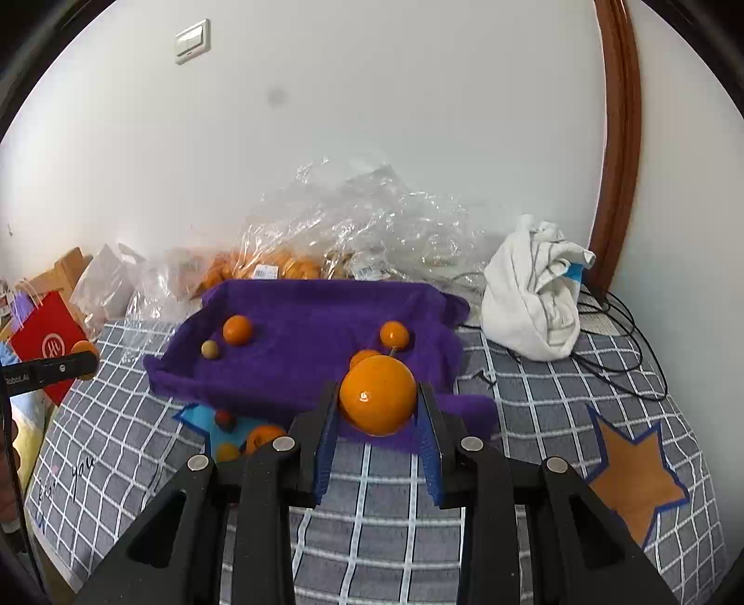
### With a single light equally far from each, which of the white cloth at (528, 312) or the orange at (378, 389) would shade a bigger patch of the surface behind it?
the white cloth

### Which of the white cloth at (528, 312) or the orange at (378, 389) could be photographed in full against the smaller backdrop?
the orange

